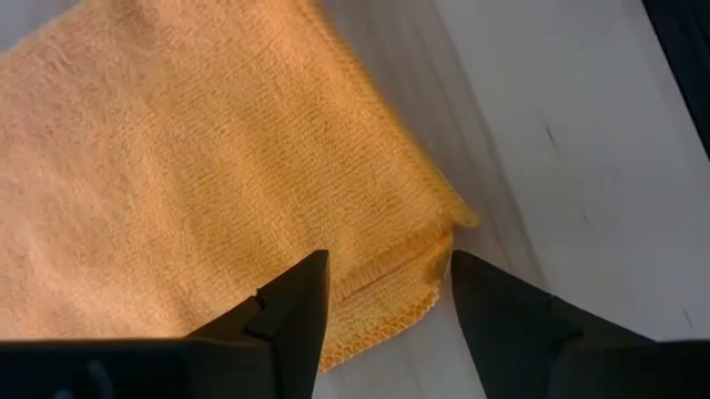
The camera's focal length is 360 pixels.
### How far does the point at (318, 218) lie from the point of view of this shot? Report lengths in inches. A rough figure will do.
Approx. 5 in.

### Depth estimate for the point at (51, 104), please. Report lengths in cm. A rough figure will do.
Approx. 13 cm.

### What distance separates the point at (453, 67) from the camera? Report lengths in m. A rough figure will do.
Approx. 0.13 m.

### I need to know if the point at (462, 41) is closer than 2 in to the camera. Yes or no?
No.

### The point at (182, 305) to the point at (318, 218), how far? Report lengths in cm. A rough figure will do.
Approx. 6 cm.

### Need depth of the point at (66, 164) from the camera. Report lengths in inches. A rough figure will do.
Approx. 5 in.

